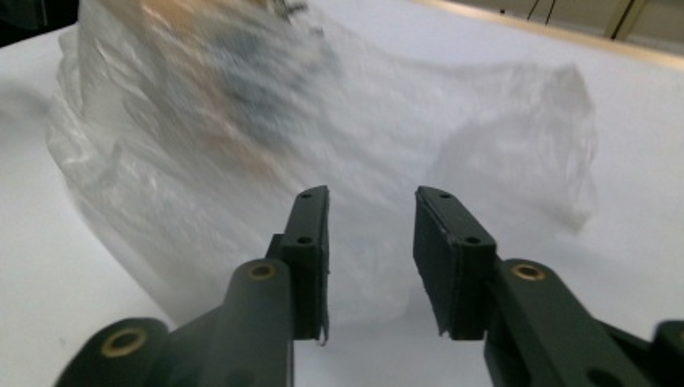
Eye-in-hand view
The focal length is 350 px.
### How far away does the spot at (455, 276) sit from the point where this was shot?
Depth: 0.073 m.

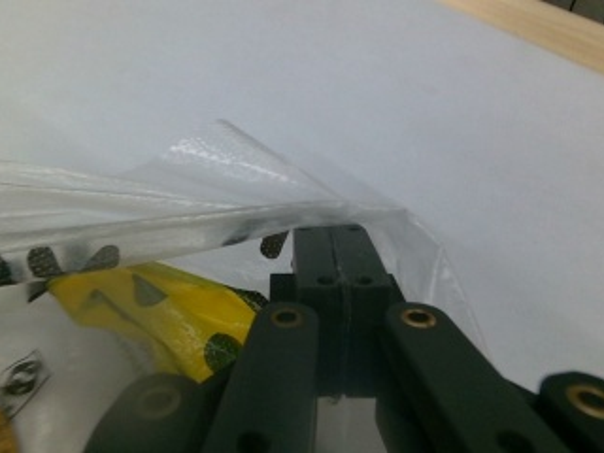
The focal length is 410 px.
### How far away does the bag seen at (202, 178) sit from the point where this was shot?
Depth: 0.181 m.

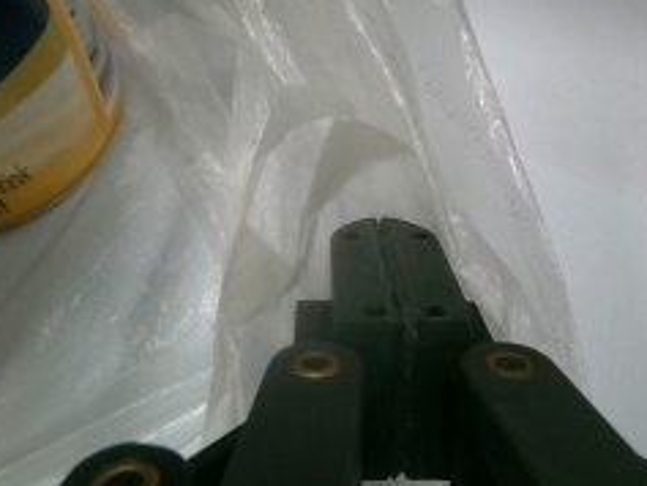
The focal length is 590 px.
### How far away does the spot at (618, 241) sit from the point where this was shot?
Depth: 0.129 m.

